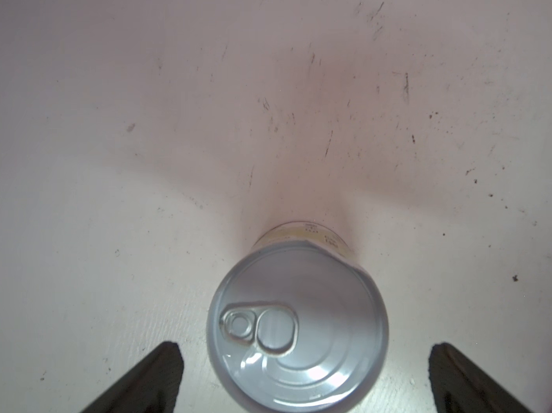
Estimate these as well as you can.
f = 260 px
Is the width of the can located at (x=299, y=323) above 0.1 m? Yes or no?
no
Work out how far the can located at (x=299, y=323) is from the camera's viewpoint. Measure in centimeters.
about 11.0 cm
